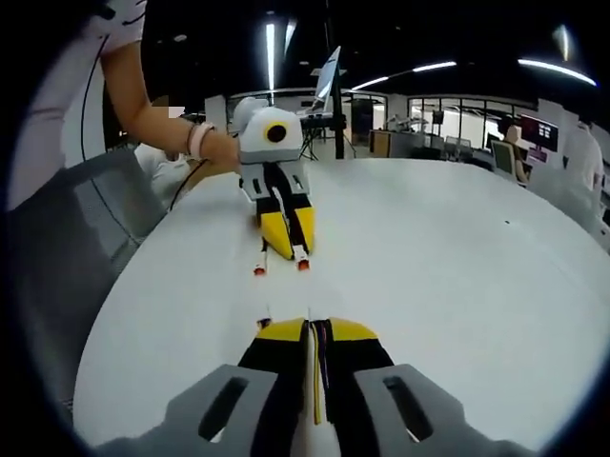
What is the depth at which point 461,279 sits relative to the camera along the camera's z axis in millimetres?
146

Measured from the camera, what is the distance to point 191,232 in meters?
0.244

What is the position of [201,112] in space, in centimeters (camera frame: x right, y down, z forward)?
(-296.3, -318.7, 409.5)

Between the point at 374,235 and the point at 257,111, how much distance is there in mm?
195

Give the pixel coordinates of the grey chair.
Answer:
(67, 248)

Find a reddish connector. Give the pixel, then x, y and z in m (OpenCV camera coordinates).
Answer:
[303,265], at (-0.008, 0.030, 0.180)

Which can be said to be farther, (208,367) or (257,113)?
(257,113)

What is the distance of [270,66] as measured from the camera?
316.0cm

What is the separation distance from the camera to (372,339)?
0.265ft

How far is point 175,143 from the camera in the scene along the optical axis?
0.249 meters

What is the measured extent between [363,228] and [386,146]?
14.993 ft

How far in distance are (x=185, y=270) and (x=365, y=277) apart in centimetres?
17.6

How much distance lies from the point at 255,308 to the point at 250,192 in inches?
4.85

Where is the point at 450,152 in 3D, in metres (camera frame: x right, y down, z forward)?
(3.344, -1.917, 3.770)

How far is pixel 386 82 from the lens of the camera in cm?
417.1

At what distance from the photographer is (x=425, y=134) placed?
12.445 feet

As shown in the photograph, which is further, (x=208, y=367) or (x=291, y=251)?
(x=291, y=251)

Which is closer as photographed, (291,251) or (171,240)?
(291,251)

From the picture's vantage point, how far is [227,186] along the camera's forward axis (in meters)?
0.428
